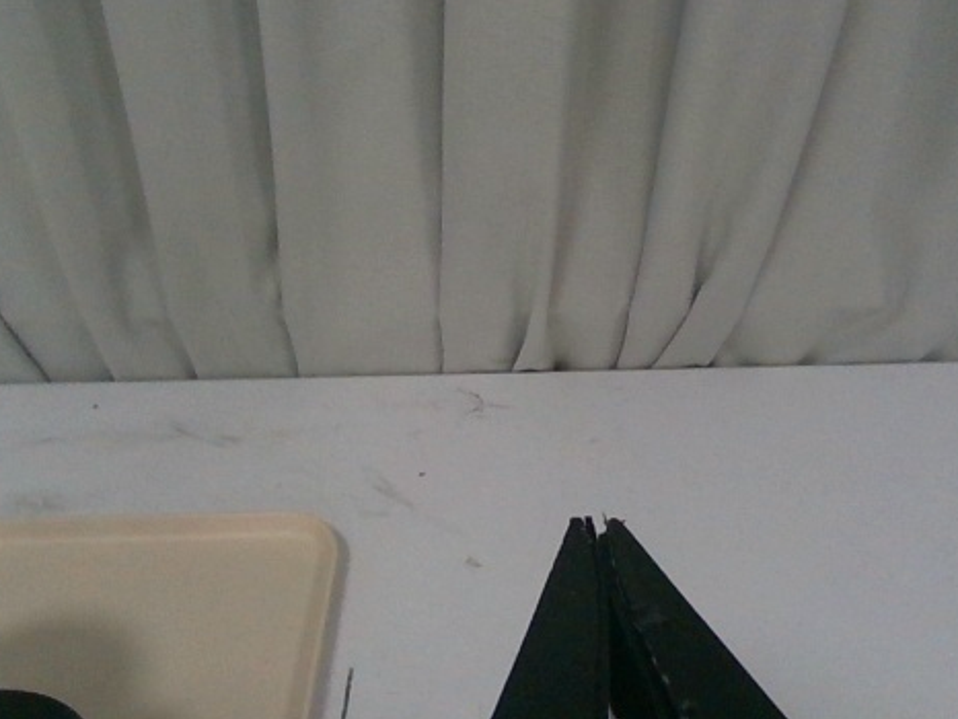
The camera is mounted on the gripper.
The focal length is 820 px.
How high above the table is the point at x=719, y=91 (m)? It's 0.209 m up.
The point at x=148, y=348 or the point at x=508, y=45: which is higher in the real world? The point at x=508, y=45 is higher.
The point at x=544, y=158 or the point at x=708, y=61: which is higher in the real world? It's the point at x=708, y=61.
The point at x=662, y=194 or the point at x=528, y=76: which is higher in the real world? The point at x=528, y=76 is higher.
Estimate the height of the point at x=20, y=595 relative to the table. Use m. It's 0.000 m up.
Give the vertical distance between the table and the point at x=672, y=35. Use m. It's 0.235 m up.
